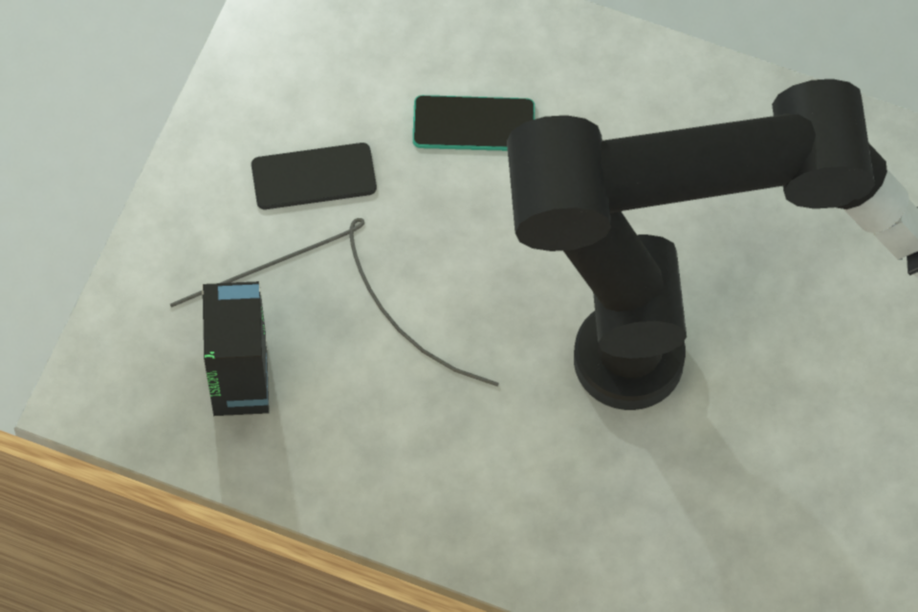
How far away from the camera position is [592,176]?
9.987 ft

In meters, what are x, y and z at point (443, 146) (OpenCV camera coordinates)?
(-0.019, -0.193, 3.617)

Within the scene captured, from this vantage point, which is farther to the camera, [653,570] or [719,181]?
[653,570]

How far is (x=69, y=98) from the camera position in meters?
4.44

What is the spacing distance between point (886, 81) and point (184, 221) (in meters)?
1.33

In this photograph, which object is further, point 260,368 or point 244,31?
point 244,31

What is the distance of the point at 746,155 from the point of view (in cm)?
314.7

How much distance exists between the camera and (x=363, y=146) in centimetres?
361.4

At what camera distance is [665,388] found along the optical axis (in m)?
3.45

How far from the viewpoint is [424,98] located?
3643mm

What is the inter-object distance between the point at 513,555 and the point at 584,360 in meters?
0.24

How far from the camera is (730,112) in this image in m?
3.65

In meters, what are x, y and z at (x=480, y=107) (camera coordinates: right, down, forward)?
(0.026, -0.242, 3.639)

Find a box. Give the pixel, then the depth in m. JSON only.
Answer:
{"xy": [235, 348], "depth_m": 3.328}

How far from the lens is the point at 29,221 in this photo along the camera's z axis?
171.26 inches

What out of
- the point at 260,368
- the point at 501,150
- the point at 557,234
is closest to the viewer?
the point at 557,234

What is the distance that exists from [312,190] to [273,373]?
0.789ft

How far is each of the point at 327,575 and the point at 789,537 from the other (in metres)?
0.70
